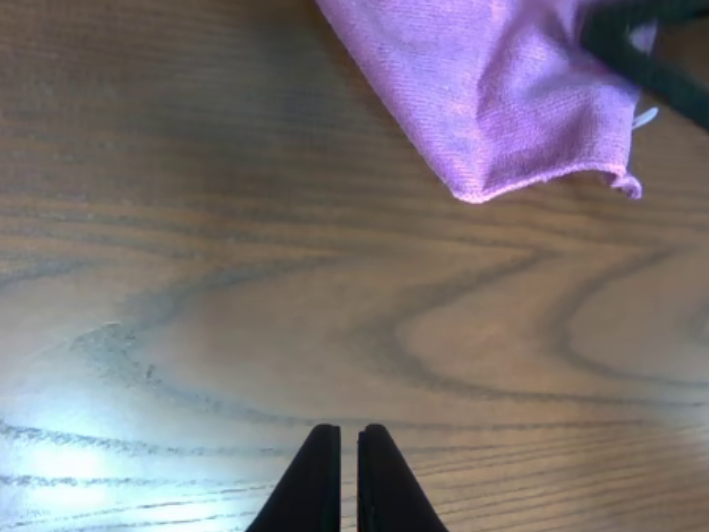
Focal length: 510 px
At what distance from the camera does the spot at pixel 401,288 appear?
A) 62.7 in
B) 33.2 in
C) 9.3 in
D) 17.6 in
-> C)
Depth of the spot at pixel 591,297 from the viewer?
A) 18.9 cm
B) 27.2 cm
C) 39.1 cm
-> B)
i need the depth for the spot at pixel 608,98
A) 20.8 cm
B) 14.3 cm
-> A)
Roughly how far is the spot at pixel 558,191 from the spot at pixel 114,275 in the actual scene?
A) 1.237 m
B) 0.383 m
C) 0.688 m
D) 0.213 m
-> D)
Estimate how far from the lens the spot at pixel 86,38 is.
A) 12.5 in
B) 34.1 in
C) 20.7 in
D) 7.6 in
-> D)
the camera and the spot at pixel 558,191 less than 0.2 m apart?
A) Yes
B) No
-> B)
